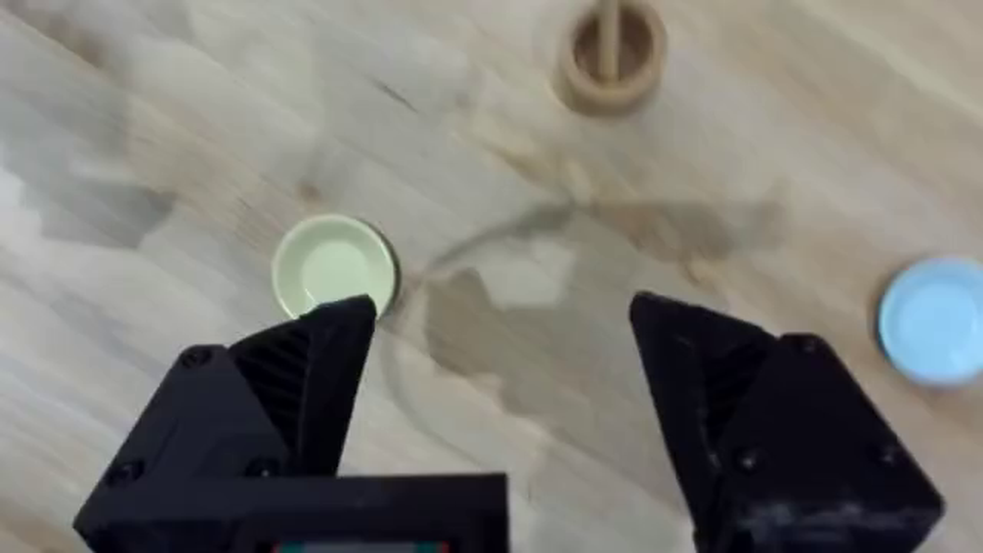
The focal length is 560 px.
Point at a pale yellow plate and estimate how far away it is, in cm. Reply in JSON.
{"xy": [334, 266], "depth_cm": 36.9}
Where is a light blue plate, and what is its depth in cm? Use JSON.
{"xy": [933, 318], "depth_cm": 35.8}
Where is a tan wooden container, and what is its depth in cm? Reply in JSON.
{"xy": [612, 62], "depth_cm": 30.9}
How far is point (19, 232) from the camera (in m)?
0.381
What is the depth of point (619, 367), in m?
0.371
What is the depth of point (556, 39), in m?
0.357
